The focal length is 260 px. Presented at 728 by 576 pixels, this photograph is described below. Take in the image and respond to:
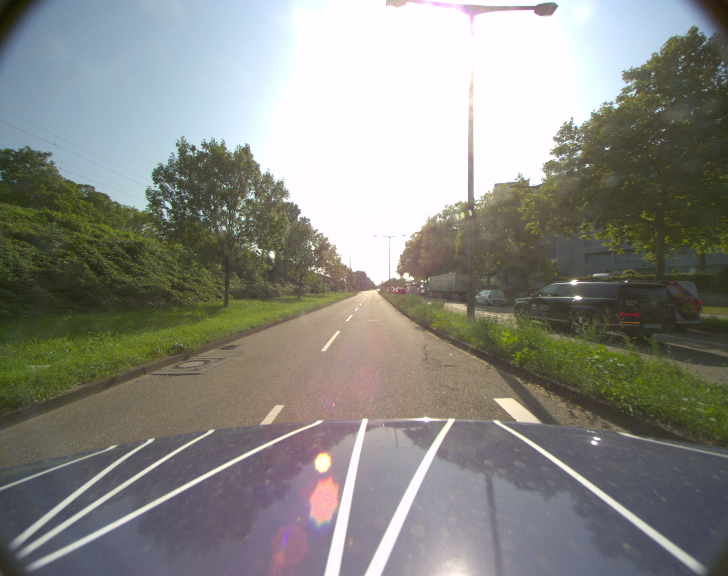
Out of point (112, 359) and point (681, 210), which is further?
point (681, 210)

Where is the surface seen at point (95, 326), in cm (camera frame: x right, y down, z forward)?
(-868, 114, 822)

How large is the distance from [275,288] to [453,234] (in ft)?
89.9

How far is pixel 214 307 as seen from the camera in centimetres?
1533

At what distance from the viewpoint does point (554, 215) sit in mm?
14681

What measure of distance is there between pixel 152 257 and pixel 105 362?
17120mm

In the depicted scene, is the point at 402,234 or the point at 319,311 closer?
the point at 319,311

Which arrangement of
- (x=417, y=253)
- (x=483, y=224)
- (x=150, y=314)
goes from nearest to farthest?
(x=150, y=314), (x=483, y=224), (x=417, y=253)

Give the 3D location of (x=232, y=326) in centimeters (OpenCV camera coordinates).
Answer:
(-483, 128, 929)

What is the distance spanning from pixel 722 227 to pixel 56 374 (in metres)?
26.3

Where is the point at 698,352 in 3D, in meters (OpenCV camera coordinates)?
(8.74, 1.61, 6.72)

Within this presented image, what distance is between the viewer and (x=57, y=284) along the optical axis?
10228 mm

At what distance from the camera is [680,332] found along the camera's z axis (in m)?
5.96

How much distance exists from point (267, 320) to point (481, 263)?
38.7m

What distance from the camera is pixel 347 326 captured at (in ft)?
37.1

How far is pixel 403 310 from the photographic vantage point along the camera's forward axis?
611 inches

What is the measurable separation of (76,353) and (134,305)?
7129mm

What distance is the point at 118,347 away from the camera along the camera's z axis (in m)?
6.28

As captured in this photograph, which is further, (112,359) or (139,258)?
(139,258)

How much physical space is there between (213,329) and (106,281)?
9115 millimetres

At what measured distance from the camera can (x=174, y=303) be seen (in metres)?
14.3

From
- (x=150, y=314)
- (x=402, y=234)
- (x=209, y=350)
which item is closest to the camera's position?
(x=209, y=350)

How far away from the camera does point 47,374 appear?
13.5ft
